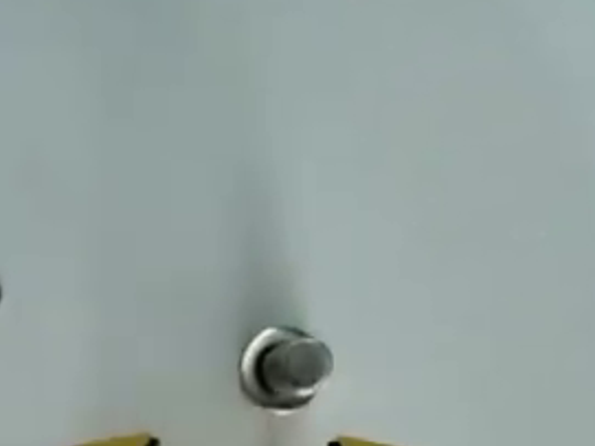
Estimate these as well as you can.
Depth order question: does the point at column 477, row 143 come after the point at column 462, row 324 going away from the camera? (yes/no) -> yes
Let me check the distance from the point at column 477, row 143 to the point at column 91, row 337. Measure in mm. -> roughly 232 mm
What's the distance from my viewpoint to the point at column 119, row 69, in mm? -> roughly 241 mm
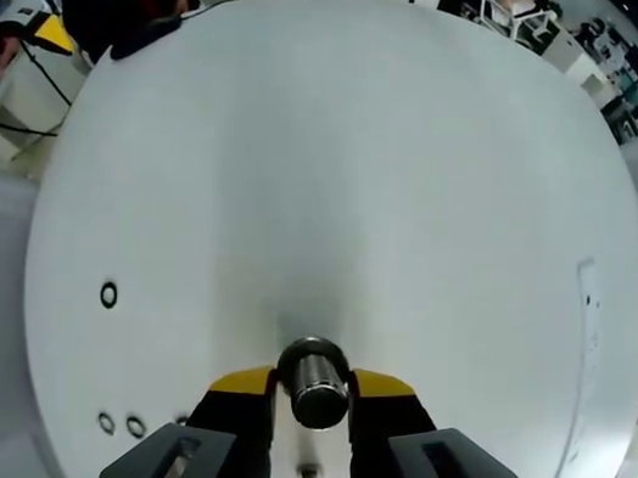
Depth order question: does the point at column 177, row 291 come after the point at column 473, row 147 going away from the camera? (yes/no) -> no
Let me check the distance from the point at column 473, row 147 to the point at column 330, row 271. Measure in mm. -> roughly 161 mm
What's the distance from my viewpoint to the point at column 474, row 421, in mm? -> roughly 123 mm
